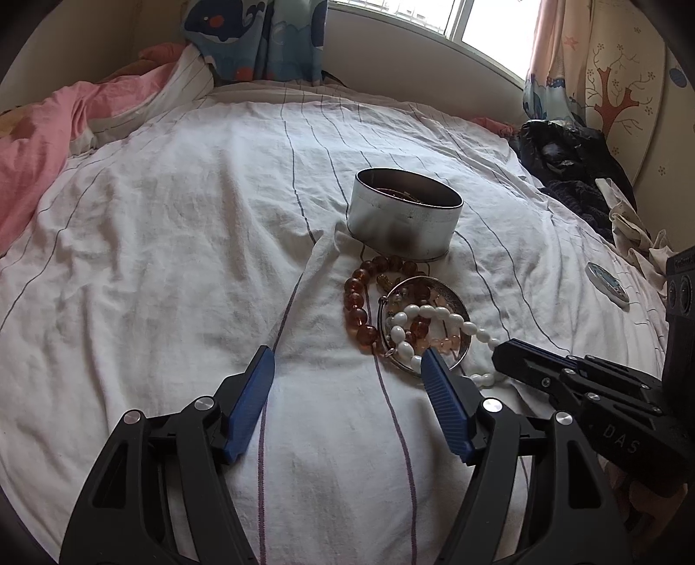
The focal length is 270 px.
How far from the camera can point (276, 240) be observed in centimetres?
17.4

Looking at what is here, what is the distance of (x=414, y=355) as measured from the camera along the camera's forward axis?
13.7 centimetres

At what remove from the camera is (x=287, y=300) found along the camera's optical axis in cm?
14.3

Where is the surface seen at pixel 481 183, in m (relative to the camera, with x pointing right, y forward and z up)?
(0.242, 0.410, 0.177)

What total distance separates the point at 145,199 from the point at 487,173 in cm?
70.2

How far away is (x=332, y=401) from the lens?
10.8 centimetres

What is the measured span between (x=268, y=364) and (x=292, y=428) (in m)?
0.03

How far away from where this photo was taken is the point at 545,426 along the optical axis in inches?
2.37

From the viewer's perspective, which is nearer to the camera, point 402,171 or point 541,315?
point 541,315

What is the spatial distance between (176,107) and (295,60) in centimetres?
49.3

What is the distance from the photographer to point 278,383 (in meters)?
0.11

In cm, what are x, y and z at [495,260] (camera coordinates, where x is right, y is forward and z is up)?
(14.9, 23.5, 2.2)

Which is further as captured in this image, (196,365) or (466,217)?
(466,217)

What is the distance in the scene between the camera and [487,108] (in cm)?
98.6

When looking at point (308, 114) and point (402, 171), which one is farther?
point (308, 114)

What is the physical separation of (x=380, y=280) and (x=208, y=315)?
110 mm

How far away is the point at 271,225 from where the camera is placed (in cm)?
18.3

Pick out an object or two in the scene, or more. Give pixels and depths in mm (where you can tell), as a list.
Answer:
- round metal tin (403, 213): 189 mm
- pink bead bracelet (442, 343)
- white bead bracelet (416, 311)
- pink quilt (39, 144)
- small round disc (606, 283)
- silver bangle (451, 296)
